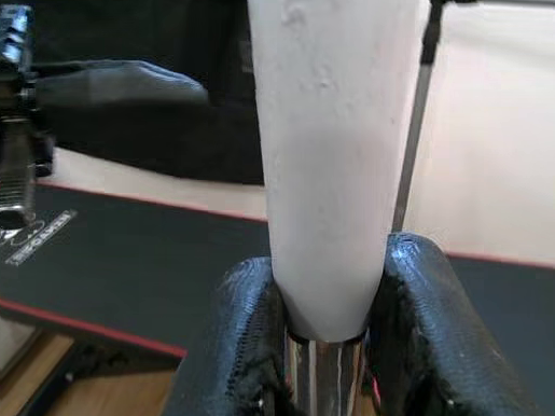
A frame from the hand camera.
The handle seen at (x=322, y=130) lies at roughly 6.3 cm from the camera.
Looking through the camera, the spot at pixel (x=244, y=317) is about 6.7 cm away.
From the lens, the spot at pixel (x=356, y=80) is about 6.1 cm away.
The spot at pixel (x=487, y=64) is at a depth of 73.2 cm.
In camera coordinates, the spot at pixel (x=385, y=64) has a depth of 6.1 cm.
